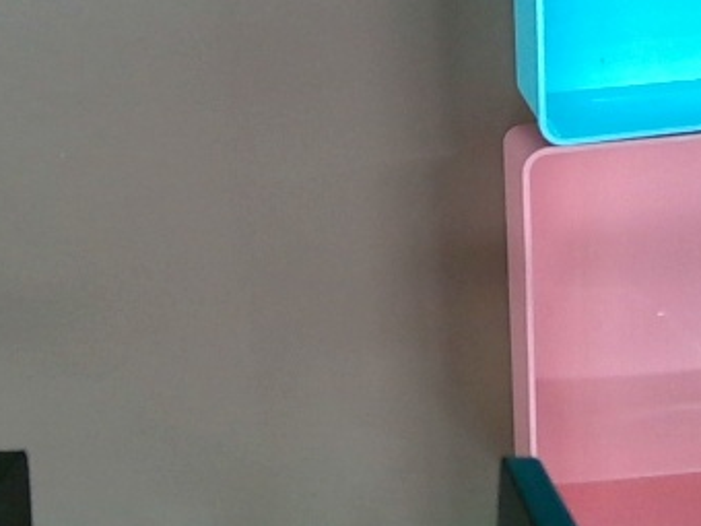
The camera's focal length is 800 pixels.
### How far are the spot at <141, 54> and the spot at <683, 322> from each other? Answer in centimetres. No need to be exact.
~44 cm

### Does the spot at <359, 83> fall at a range of less than 70 cm from the camera?
yes

### Could you estimate how far the spot at <683, 322> is from the camera? Answer in centimetres. No need to be exact.
~62 cm

